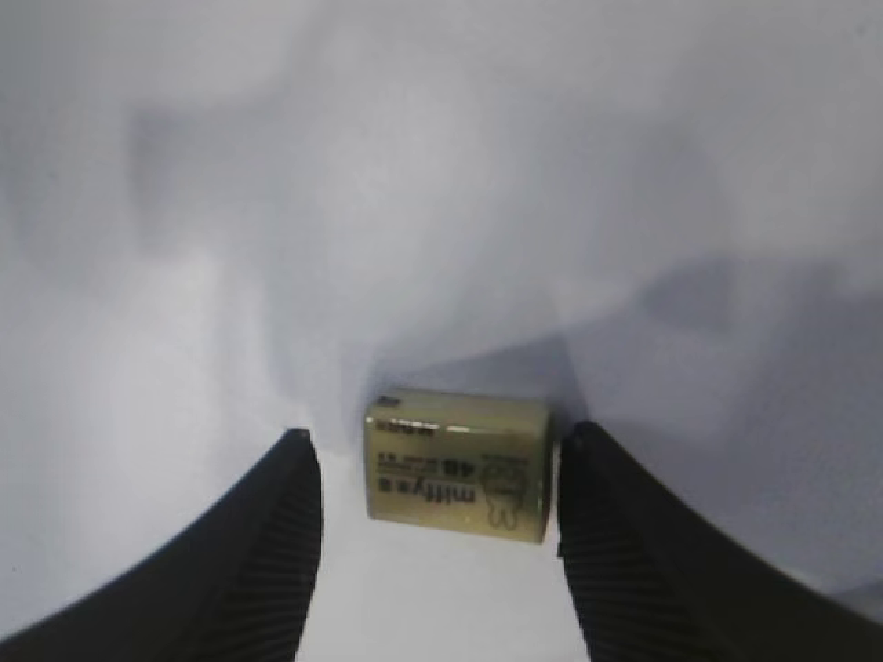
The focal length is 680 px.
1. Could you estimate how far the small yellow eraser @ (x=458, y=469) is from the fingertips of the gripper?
1.2 cm.
